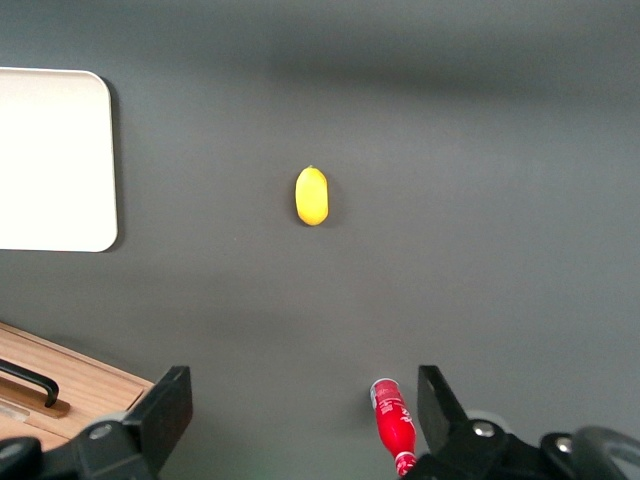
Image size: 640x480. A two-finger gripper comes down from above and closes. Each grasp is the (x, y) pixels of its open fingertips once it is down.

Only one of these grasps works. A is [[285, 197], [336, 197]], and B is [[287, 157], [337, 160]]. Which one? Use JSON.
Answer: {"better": "A", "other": "misses"}

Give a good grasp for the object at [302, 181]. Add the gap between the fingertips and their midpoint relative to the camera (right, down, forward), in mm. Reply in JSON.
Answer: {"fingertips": [[289, 196], [333, 195]], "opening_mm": 66, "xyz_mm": [-20, -67, 584]}

